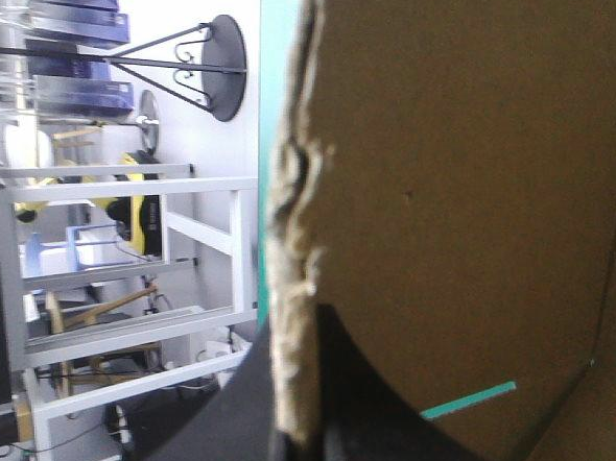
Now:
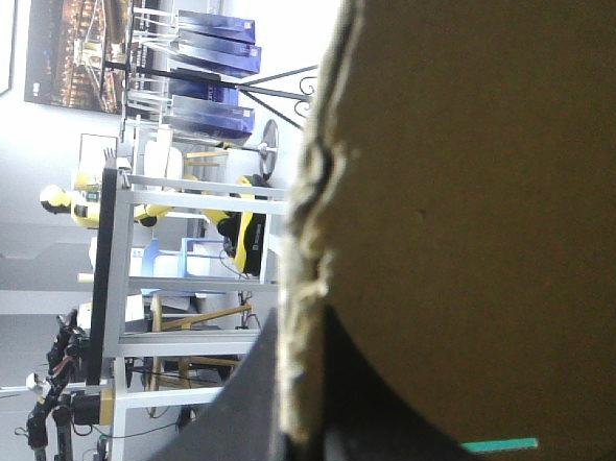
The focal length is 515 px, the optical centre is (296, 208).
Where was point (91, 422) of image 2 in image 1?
[10, 442]
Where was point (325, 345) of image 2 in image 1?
on the gripper
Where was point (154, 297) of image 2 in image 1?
[48, 295]
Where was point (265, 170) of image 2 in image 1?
[149, 145]
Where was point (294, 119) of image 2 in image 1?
[176, 89]
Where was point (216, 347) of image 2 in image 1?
[134, 337]
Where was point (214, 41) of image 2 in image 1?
[72, 10]
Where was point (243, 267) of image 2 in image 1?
[143, 249]
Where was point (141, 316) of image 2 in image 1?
[36, 316]
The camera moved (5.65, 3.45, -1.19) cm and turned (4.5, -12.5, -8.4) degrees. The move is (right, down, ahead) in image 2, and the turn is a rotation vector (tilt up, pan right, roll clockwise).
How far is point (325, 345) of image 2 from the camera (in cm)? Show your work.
Same point in image 1: it moves with the camera, so can't triangulate
Depth by eye ≈ 9.5 cm
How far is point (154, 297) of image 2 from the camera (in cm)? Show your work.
Same point in image 1: (48, 295)
Lens distortion: small
Corrected for the turn = (48, 295) rotated by (-4.5, 12.5, 8.4) degrees = (161, 302)
Parallax in x = 161 - 154 = 7 px, too small to triangulate
Depth by eye ≈ 350.1 cm
